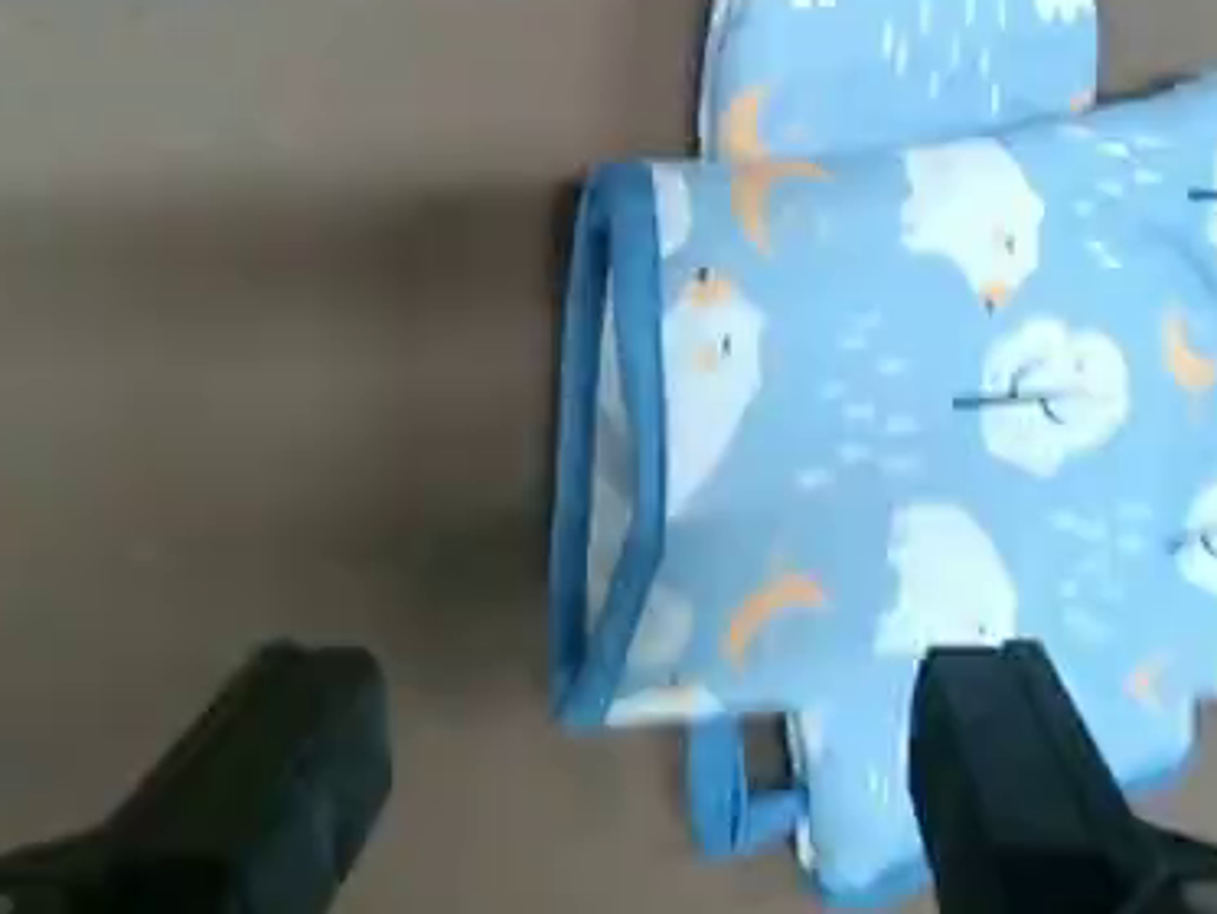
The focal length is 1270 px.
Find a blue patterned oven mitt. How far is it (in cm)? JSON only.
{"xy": [921, 367], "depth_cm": 27.6}
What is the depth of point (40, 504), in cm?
25.2
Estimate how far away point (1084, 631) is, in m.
0.321
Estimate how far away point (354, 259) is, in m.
0.268
